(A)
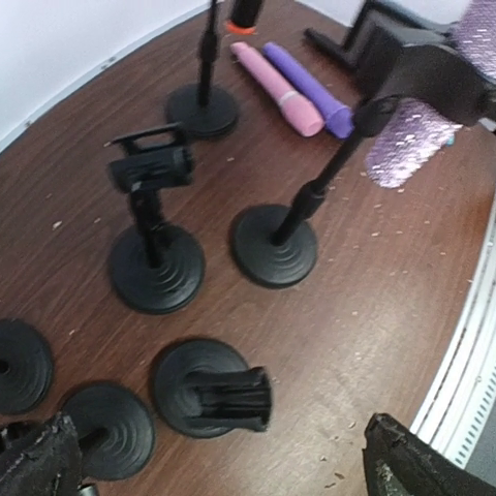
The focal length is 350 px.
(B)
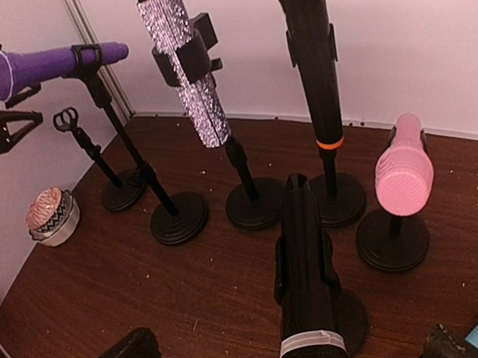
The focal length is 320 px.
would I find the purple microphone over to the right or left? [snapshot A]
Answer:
Right
